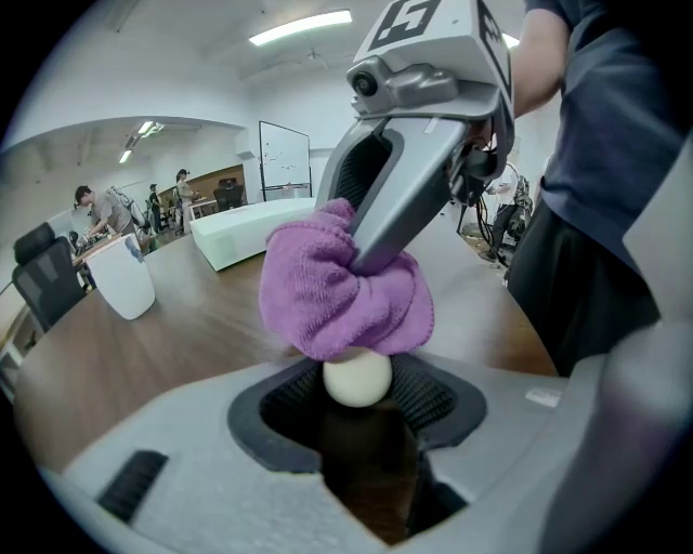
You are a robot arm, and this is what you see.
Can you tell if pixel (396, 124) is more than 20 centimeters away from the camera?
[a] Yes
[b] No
[b] No
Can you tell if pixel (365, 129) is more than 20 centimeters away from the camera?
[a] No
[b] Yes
[a] No
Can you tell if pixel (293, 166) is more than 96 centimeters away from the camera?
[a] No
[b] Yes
[b] Yes
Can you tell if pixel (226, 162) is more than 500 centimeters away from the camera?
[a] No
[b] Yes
[a] No
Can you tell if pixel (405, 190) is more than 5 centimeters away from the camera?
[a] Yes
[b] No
[a] Yes
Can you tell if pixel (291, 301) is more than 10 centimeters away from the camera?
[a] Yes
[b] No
[b] No
